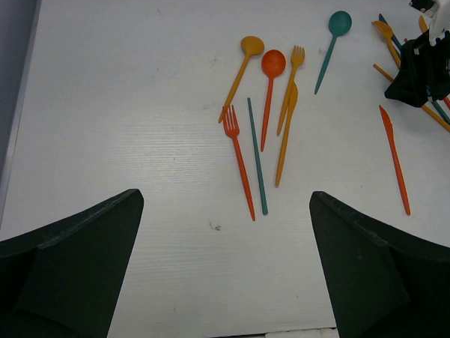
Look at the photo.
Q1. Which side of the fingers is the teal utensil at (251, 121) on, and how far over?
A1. 2.8 cm to the right

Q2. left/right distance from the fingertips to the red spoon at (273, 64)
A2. 6.5 cm to the right

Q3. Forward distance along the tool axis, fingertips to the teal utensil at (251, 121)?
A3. 26.1 cm

